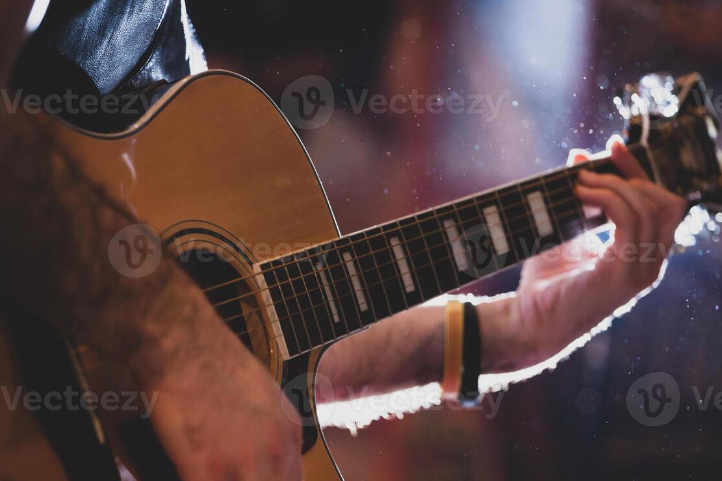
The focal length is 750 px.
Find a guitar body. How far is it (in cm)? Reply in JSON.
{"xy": [193, 208], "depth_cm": 45.7}
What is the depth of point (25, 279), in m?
0.39
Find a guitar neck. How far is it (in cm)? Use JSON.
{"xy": [424, 256], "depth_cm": 52.5}
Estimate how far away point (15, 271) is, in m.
0.39
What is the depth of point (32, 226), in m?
0.38
